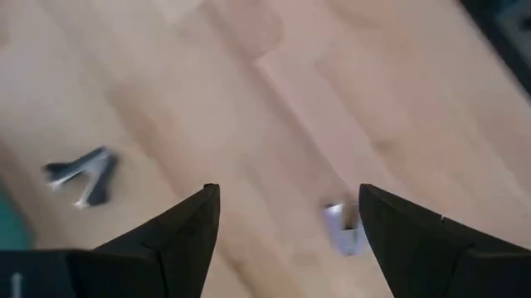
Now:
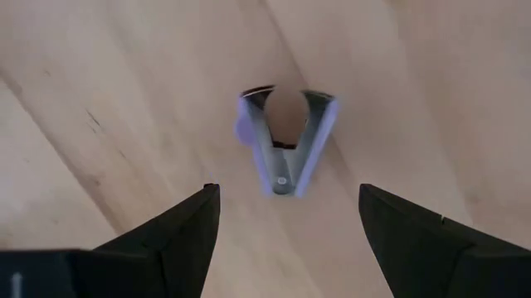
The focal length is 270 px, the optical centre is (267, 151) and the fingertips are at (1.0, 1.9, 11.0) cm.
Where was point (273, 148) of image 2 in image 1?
[343, 231]
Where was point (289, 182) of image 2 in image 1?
[352, 247]
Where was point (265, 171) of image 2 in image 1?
[339, 244]
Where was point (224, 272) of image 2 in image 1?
out of view
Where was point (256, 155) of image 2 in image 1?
[335, 236]
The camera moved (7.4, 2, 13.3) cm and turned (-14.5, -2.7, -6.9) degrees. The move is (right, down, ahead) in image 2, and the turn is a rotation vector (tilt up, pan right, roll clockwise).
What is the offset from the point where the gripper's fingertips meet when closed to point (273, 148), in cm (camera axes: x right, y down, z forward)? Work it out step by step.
Match in image 1: (343, 231)
Lens distortion: small
With the camera's turn undone = (343, 231) rotated by (14.5, 2.7, 6.9) degrees = (347, 170)
Shift in x = 347 - 273 = 74 px
Pixels from centre = 347 - 267 = 80 px
Depth = (focal length * move right - pixels from centre * move ahead) / shift = (270 * 7.4 - 80 * 13.3) / 74 = (1998 - 1064) / 74 = 934 / 74 = 12.6 cm
Right of the camera = (x - centre x) * depth / focal length = (273 - 267) * 12.6 / 270 = 0.3 cm
Down from the camera = (y - centre y) * depth / focal length = (148 - 151) * 12.6 / 270 = -0.1 cm
From the fingertips = (right, down, depth) - fingertips = (0.3, -0.1, 12.6) - (1.0, 1.9, 11.0) = (-0.7, -2.0, 1.6) cm
Would the fingertips close on that exact spot? no
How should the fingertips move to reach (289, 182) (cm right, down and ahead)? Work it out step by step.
Match in image 1: (352, 247)
Lens distortion: small
With the camera's turn undone = (352, 247) rotated by (14.5, 2.7, 6.9) degrees = (353, 186)
Shift in x = 353 - 289 = 64 px
Pixels from centre = 353 - 267 = 86 px
Depth = (focal length * move right - pixels from centre * move ahead) / shift = (270 * 7.4 - 86 * 13.3) / 64 = (1998 - 1143.8) / 64 = 854.2 / 64 = 13.3 cm
Right of the camera = (x - centre x) * depth / focal length = (289 - 267) * 13.3 / 270 = 1.1 cm
Down from the camera = (y - centre y) * depth / focal length = (182 - 151) * 13.3 / 270 = 1.5 cm
From the fingertips = (right, down, depth) - fingertips = (1.1, 1.5, 13.3) - (1.0, 1.9, 11.0) = (0.1, -0.4, 2.3) cm
Would the fingertips close on that exact spot? no
